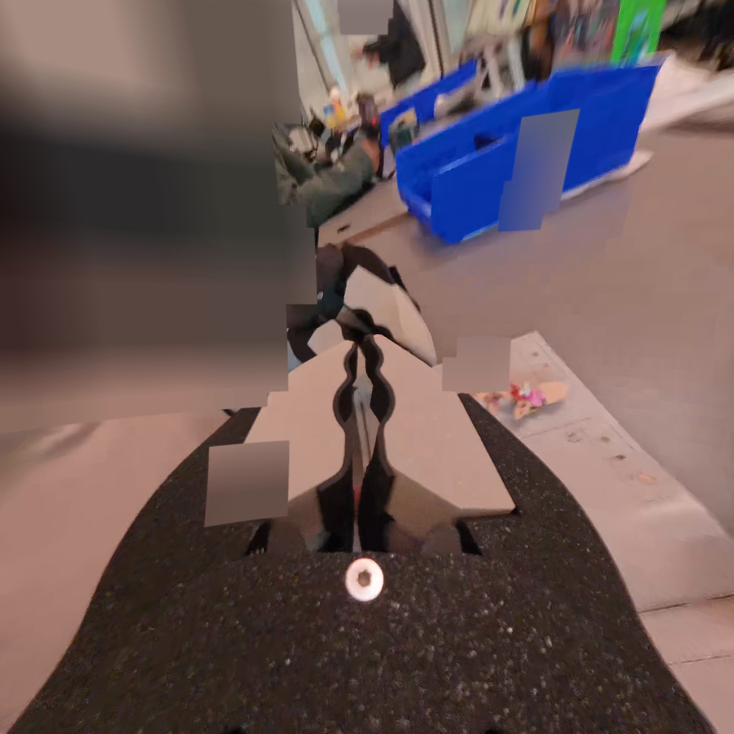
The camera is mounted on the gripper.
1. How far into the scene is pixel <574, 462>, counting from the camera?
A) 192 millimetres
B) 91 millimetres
A) 192 millimetres
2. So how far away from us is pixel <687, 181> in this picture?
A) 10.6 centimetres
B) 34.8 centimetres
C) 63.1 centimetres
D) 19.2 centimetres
B) 34.8 centimetres
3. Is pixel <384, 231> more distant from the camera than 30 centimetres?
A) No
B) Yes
B) Yes
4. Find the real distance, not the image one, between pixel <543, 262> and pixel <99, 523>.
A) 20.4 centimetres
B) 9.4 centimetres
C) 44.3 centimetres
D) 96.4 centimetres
C) 44.3 centimetres
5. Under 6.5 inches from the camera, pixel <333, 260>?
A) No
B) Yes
A) No
